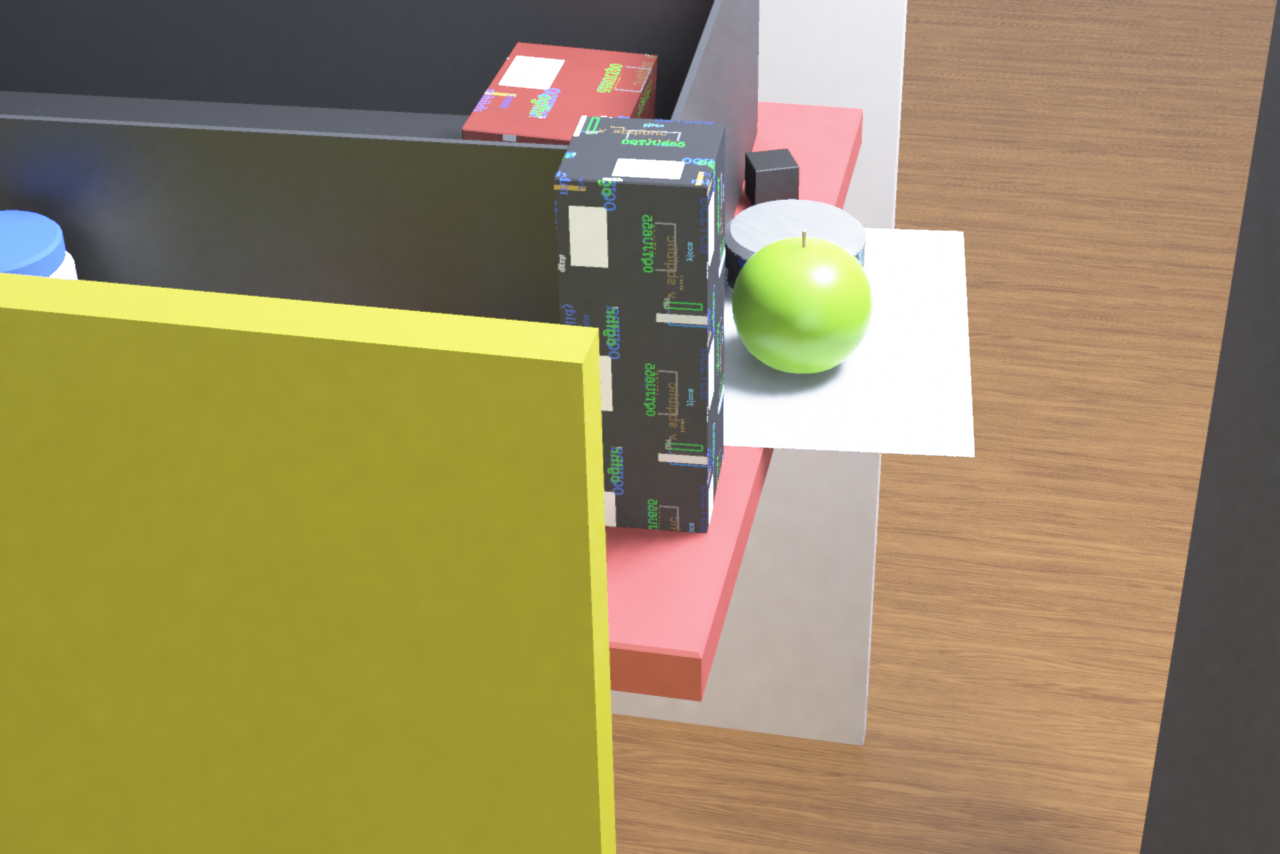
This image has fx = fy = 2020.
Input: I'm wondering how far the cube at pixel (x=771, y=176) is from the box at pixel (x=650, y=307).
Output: The cube at pixel (x=771, y=176) lies at a distance from the box at pixel (x=650, y=307) of about 0.374 meters.
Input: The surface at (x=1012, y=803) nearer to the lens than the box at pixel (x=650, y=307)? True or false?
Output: false
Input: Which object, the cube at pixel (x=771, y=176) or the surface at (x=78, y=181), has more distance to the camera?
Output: Given the cube at pixel (x=771, y=176) and the surface at (x=78, y=181), the farther one from the lens is the cube at pixel (x=771, y=176).
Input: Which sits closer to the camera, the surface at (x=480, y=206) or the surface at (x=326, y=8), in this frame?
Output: Comparing how far the surface at (x=480, y=206) and the surface at (x=326, y=8) are from the camera, the nearer is the surface at (x=480, y=206).
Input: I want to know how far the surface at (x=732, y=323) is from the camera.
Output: The picture puts the surface at (x=732, y=323) at a depth of 1.180 meters.
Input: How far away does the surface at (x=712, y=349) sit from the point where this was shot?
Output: The range from the camera to the surface at (x=712, y=349) is 0.969 meters.
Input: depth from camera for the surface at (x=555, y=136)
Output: In this image, the depth of the surface at (x=555, y=136) is roughly 1.196 meters.
